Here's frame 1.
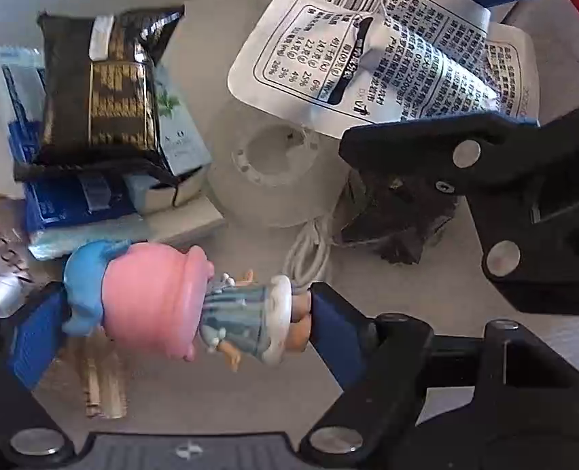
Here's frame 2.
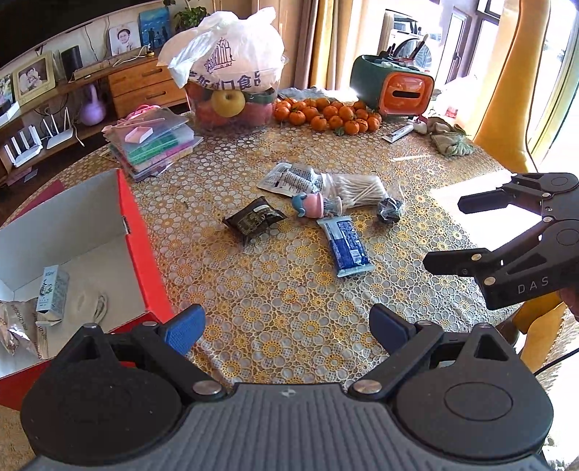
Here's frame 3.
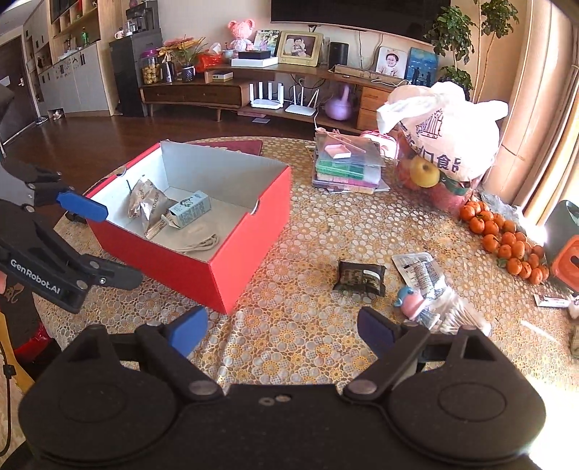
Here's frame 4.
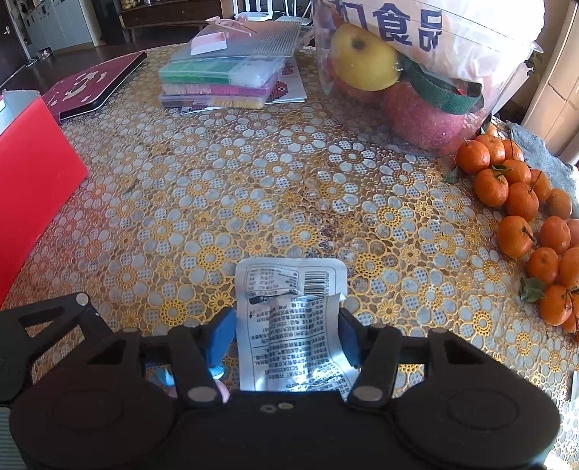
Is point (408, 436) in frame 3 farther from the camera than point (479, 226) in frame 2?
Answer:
no
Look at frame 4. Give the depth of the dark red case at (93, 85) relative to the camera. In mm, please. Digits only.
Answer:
321
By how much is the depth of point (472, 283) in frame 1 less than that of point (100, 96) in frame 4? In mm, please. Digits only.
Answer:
74
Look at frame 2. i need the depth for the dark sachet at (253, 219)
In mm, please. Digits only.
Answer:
347
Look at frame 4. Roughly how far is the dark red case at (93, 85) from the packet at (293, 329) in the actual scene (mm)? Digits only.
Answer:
469
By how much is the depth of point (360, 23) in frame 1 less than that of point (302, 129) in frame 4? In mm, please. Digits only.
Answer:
108
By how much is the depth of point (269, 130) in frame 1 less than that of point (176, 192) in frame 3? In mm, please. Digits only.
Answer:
312
